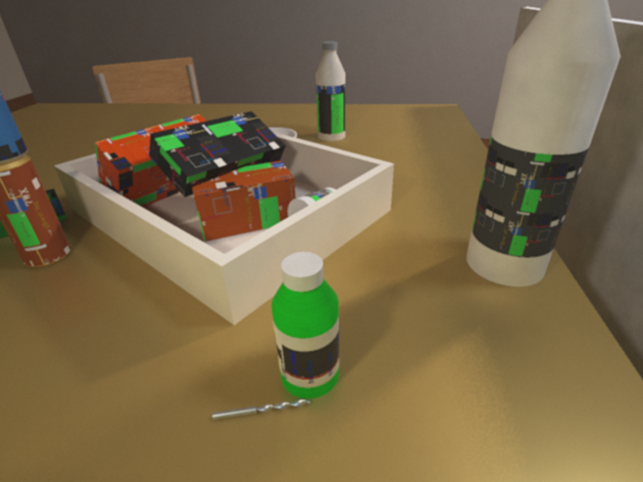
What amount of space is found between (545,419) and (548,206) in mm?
193

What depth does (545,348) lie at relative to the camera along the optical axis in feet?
1.174

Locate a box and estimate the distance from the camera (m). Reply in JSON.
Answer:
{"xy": [244, 200], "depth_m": 0.509}

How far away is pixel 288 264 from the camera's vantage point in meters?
0.279

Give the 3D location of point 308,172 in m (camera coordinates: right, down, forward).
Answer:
(-0.022, -0.115, 0.645)

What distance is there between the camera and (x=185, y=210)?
59.6cm

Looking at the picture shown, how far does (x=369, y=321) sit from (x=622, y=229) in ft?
1.361

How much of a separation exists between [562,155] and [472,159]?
0.408 m

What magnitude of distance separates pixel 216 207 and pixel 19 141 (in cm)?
22.1

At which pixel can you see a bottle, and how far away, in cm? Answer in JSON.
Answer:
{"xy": [330, 95], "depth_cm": 79.7}

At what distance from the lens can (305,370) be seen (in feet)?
0.997

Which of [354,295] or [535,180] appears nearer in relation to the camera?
[535,180]

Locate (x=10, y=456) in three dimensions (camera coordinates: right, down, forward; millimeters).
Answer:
(-230, 159, 293)

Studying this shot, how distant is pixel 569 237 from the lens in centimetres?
68.2

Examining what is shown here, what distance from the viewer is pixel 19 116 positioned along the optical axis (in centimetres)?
110.0

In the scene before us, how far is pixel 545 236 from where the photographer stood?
15.55 inches

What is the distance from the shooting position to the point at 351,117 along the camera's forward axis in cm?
99.7

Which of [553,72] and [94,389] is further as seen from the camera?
[94,389]

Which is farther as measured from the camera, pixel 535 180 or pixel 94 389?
pixel 535 180
